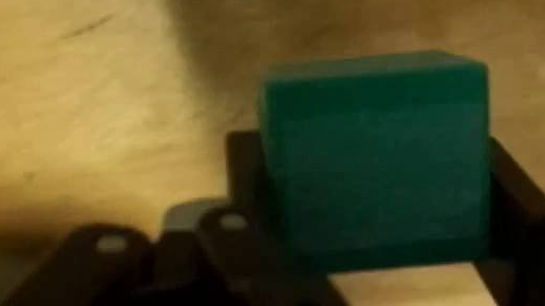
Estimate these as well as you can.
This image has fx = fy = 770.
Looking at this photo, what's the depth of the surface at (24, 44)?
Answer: 0.255 metres
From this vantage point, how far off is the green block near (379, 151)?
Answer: 0.144 metres
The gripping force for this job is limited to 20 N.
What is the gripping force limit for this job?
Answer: 20 N
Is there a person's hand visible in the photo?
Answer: No, there is no person's hand visible in the photo.
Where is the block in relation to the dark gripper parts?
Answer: The block is between the dark gripper parts.
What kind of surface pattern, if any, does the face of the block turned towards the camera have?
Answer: Plain, with no bold pattern
